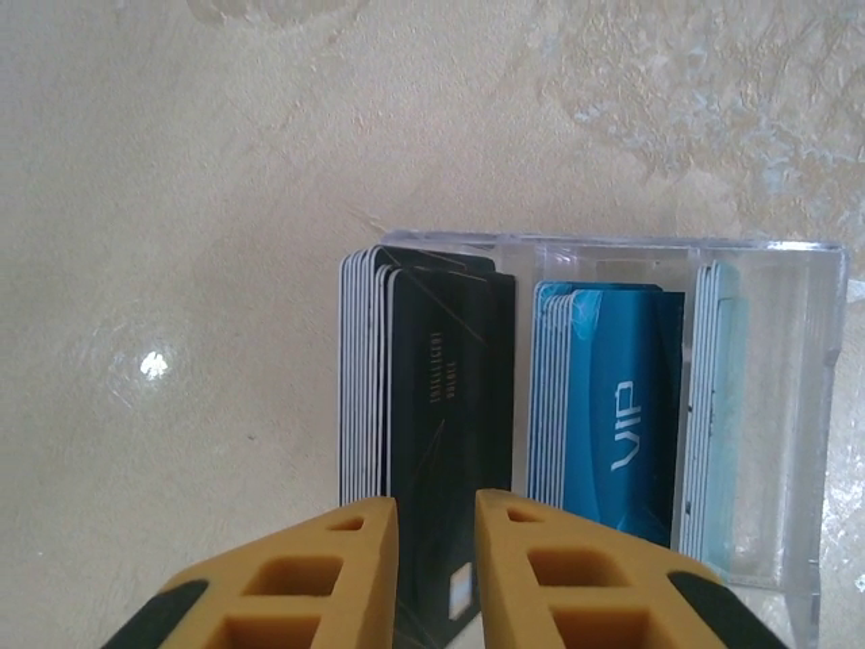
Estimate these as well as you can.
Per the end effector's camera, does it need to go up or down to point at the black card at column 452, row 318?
up
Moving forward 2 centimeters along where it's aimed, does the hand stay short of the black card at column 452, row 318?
yes
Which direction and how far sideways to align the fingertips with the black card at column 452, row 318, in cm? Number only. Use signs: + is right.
+0.4
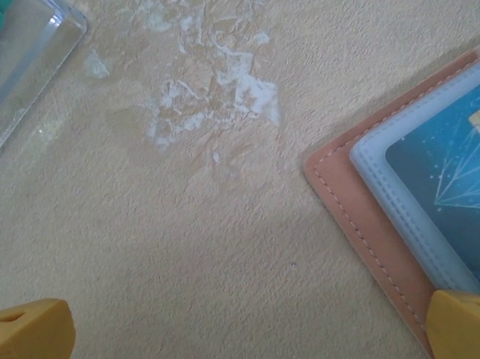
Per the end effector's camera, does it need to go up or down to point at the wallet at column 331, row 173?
up
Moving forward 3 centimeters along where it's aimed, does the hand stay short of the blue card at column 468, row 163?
no
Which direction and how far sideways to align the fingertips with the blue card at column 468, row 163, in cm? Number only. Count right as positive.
+5.6
